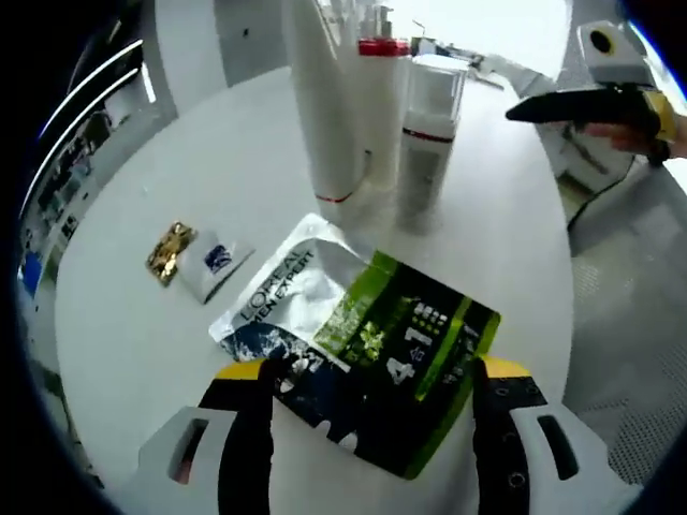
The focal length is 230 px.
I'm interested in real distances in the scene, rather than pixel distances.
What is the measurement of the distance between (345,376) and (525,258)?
163mm

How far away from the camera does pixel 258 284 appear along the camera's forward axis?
146 millimetres

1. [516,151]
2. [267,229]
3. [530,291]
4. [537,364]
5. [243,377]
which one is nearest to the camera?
[243,377]

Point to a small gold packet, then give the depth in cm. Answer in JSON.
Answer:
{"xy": [170, 253], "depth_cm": 16.4}

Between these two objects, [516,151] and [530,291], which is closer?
[530,291]

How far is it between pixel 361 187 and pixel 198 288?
0.15 metres

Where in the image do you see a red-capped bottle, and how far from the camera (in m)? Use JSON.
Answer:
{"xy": [381, 97], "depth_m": 0.116}

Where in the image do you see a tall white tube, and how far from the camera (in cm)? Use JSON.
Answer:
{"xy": [323, 107], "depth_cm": 8.8}

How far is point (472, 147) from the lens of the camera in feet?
0.80

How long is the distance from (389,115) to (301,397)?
18.3 centimetres

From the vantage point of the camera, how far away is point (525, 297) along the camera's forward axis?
0.14 m

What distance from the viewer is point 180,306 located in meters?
0.14

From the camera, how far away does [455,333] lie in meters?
0.12

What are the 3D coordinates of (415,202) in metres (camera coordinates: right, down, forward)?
(0.032, -0.040, 0.139)

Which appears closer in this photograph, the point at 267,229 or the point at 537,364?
the point at 537,364

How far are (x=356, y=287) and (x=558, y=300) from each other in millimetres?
163

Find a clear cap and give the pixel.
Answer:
[429,129]

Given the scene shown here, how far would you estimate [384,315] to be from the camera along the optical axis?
0.13m

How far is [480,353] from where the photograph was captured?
0.387ft

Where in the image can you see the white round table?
(140,343)

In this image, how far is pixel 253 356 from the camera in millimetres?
118

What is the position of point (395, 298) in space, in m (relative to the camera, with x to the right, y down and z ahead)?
(0.018, 0.021, 0.136)
